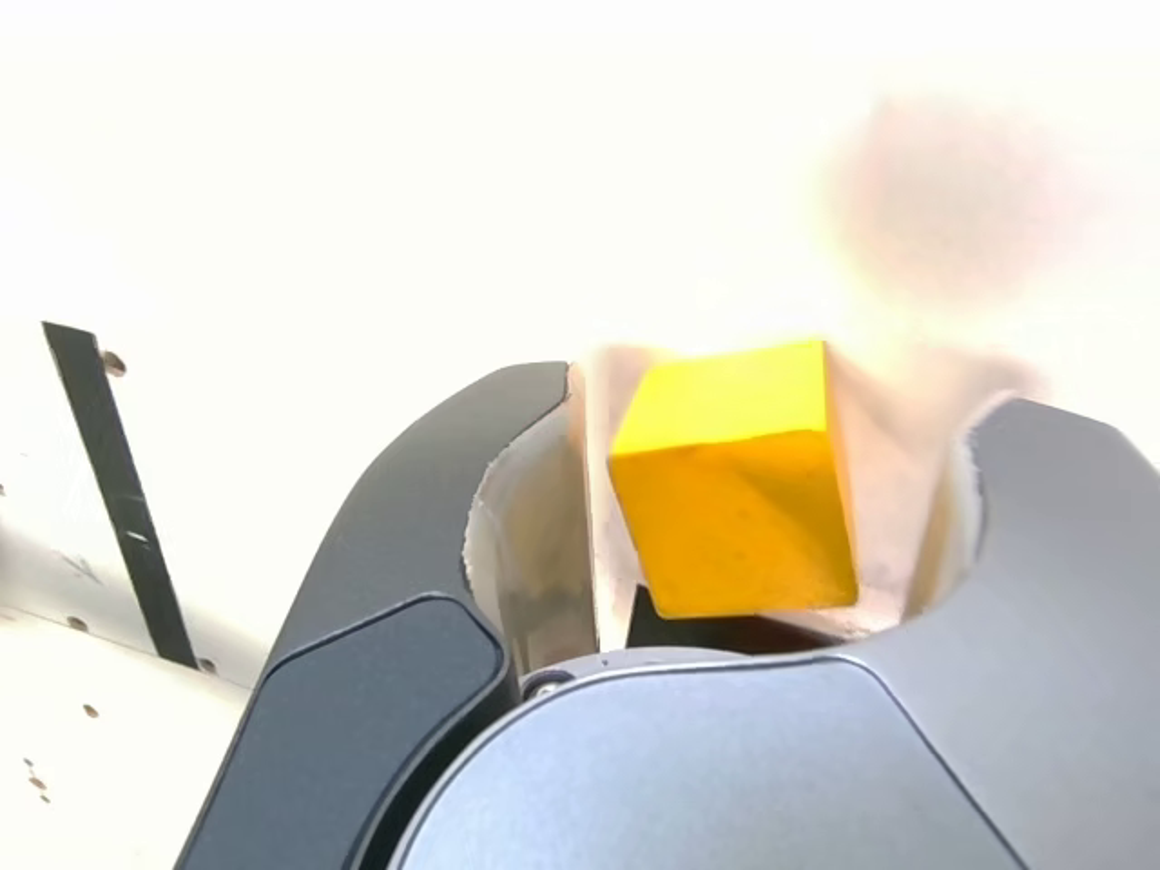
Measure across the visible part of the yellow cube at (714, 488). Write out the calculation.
Physical size ≈ 3.8 cm
Edge pixels: (619, 501), (841, 471)
Size in the image = √((841 - 619)² + (501 - 471)²) = 224 px
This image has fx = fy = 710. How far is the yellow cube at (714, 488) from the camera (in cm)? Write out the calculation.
Depth = focal length × physical size / size in the image = 710 × 3.8 / 224 = 12.0 cm
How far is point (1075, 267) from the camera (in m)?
0.131
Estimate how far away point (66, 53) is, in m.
0.167
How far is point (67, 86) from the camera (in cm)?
17.1
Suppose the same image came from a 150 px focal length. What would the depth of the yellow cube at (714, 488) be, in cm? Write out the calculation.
Depth = focal length × physical size / size in the image = 150 × 3.8 / 224 = 2.5 cm
